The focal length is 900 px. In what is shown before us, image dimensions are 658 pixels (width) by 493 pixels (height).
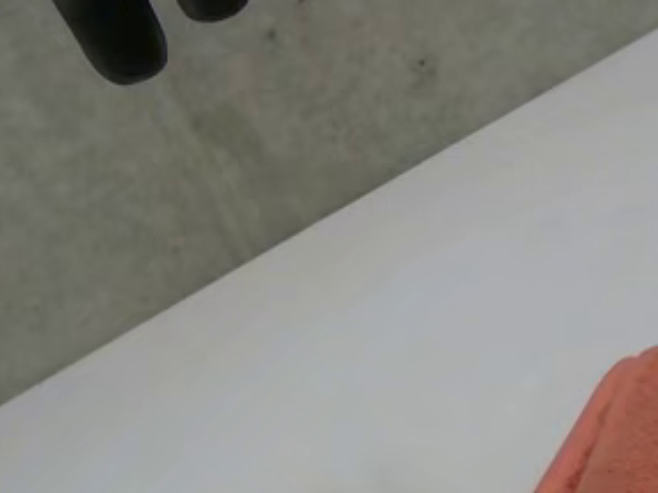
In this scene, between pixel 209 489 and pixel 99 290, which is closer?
pixel 209 489

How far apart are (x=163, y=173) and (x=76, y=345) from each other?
5.85 inches

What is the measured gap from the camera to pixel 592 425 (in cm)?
30.6

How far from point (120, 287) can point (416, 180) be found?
0.819 feet

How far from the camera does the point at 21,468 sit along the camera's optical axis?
1.889 feet

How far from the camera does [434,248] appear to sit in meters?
0.599

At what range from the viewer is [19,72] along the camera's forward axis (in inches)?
26.70

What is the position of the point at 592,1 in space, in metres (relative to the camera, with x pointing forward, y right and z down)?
(0.833, 0.250, -0.234)

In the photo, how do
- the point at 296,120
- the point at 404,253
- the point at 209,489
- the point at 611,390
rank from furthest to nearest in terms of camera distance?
the point at 296,120, the point at 404,253, the point at 209,489, the point at 611,390

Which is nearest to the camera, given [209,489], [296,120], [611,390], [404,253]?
[611,390]

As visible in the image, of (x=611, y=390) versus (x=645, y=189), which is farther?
(x=645, y=189)

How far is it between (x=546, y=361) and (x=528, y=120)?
40.1cm

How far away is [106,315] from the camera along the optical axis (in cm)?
73.6

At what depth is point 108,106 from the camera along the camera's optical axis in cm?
70.5

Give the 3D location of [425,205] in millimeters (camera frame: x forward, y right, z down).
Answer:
(690, 75, -32)

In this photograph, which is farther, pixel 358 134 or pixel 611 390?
pixel 358 134

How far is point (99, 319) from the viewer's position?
2.409ft

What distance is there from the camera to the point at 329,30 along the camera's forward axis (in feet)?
2.474

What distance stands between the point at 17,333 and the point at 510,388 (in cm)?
43.9

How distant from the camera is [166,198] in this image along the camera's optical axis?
2.409 feet

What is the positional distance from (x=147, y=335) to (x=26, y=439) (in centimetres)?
12.3

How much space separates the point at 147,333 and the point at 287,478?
31.0 centimetres

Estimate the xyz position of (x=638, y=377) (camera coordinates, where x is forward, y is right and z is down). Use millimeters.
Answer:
(311, 111, 47)
